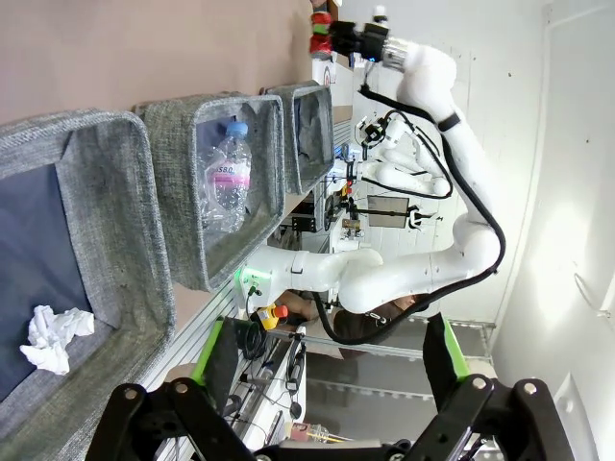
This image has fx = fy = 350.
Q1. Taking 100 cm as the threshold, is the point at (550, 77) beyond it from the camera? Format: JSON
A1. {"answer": true}

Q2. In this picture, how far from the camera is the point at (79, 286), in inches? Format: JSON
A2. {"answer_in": 10.9}

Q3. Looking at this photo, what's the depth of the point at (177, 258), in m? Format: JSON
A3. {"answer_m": 0.377}

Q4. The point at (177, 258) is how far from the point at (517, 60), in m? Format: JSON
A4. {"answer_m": 3.484}

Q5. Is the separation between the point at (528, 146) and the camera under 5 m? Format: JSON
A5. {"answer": true}

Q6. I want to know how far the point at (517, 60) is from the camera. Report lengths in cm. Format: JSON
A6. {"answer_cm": 259.0}

